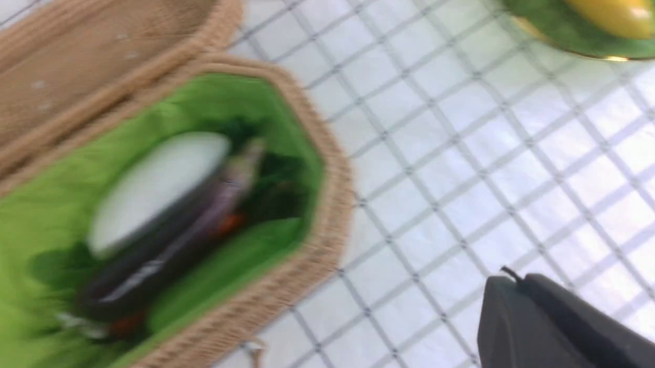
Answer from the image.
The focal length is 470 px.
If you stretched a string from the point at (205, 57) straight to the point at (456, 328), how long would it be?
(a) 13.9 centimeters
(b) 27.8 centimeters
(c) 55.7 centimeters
b
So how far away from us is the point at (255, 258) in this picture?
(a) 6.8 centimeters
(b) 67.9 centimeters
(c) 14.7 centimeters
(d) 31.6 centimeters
d
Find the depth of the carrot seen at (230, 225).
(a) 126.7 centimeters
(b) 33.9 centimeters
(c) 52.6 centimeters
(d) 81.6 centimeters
b
